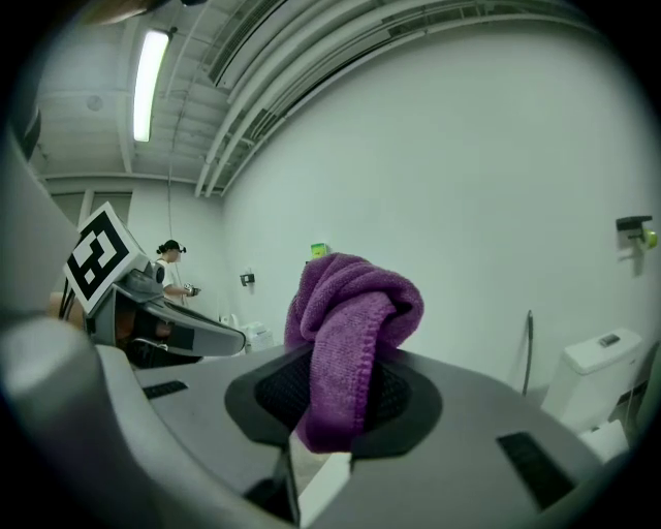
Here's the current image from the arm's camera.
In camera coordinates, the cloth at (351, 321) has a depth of 3 in.
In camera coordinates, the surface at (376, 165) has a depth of 30 in.
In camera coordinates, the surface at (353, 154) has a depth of 33 in.
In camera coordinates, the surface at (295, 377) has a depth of 3 in.
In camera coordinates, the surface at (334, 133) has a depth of 36 in.
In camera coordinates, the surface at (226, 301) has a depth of 88 in.
